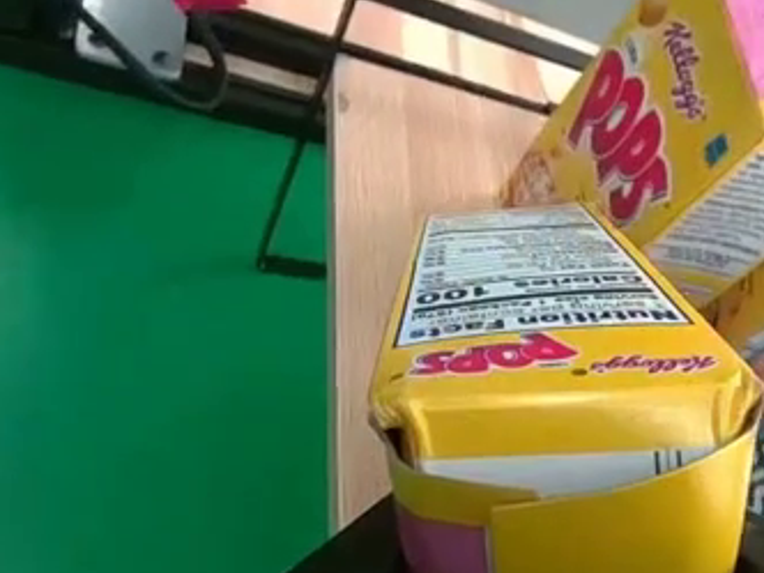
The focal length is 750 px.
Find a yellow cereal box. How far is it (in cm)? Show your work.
Location: (564, 394)
Edges: (400, 509), (743, 504)
Size in the image = sqrt((743 - 400)^2 + (509 - 504)^2) = 343 px
Physical size: about 3.5 cm
Distance from the camera = focal length * physical size / size in the image = 750 * 3.5 / 343 = 7.7 cm
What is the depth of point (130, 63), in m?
0.382
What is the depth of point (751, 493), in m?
0.172
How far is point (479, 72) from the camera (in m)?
0.309
